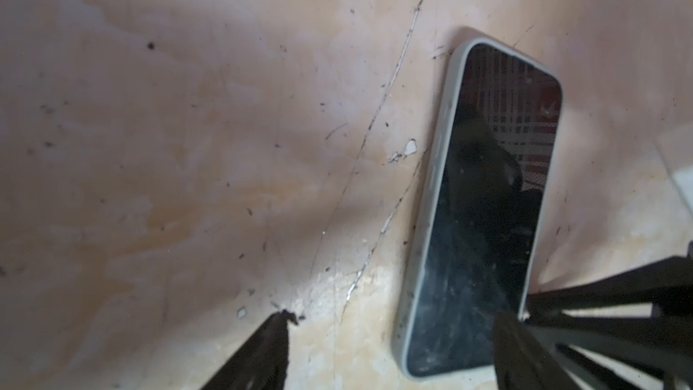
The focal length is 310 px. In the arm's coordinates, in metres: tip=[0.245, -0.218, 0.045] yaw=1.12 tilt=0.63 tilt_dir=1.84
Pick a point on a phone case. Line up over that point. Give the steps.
Phone case: at (436, 180)
Spot straight below the gripper: (346, 282)
Offset right in the picture ≈ 0.039 m
Offset up in the picture ≈ 0.038 m
Picture right, in the arm's axes = (cos(yaw), sin(yaw)) = (cos(1.12), sin(1.12)) = (0.436, 0.900)
Picture up, in the arm's axes = (-sin(yaw), cos(yaw)) = (-0.900, 0.436)
Move = offset right × picture right + offset up × picture up = 0.039 × (0.436, 0.900) + 0.038 × (-0.900, 0.436) = (-0.017, 0.052) m
Goal = tip + move = (0.245, -0.218) + (-0.017, 0.052) = (0.228, -0.166) m
Length of the move = √((-0.017)² + 0.052²) = 0.055 m
Lined up before the move (within 0.02 m)? 0.055 ≥ 0.02, so no
